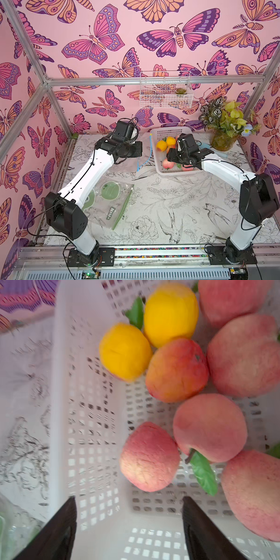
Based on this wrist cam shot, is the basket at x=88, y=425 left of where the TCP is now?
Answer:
yes
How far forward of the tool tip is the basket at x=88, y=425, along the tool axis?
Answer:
10.3 centimeters
